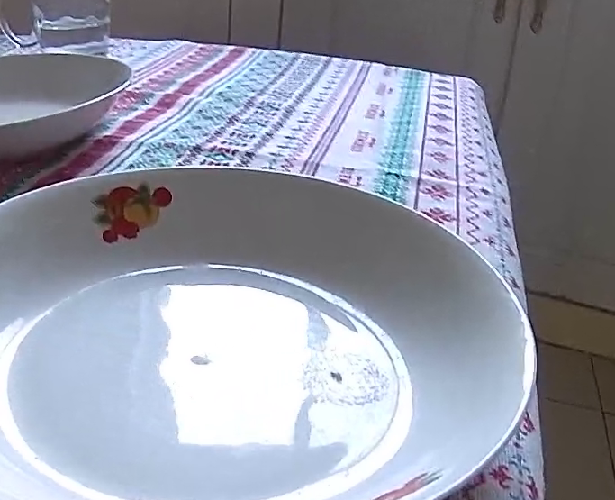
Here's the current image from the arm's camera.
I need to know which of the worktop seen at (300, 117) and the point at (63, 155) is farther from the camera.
The worktop seen at (300, 117).
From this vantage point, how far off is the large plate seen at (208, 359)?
0.201 m.
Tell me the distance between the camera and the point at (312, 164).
0.365 m.
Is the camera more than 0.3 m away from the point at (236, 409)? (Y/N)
N.
